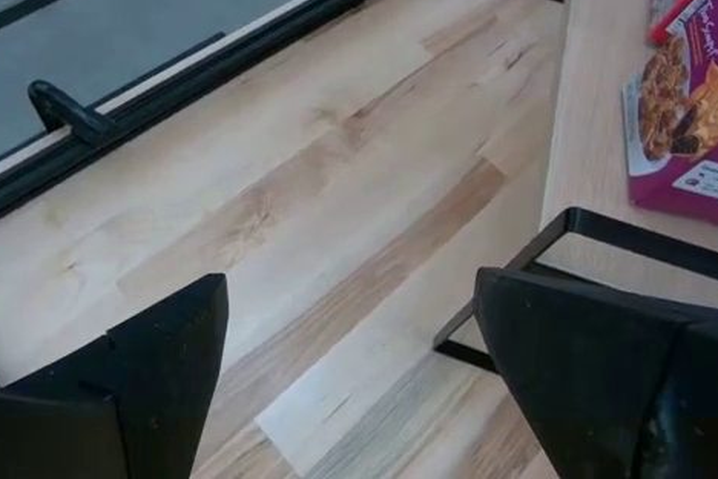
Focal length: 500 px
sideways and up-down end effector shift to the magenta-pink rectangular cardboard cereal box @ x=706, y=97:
right by 14.5 cm; up by 3.0 cm
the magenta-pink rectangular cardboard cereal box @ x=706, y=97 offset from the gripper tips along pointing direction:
9.7 cm
